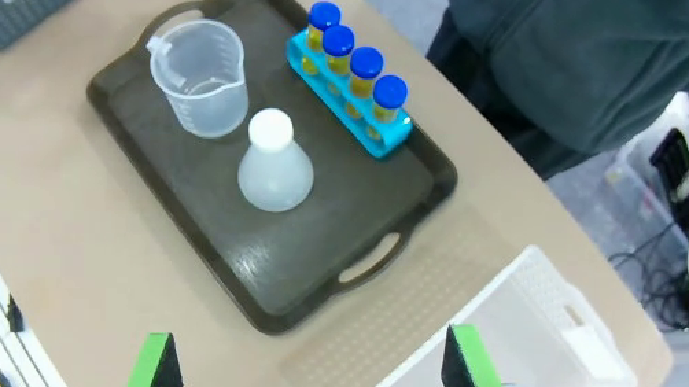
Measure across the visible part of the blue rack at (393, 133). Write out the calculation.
Real size: about 17.8 cm
Edges: (292, 37), (400, 144)
Size in the image = sqrt((400 - 292)^2 + (144 - 37)^2) = 152 px
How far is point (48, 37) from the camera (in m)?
0.630
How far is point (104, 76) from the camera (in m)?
0.586
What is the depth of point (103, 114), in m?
0.563
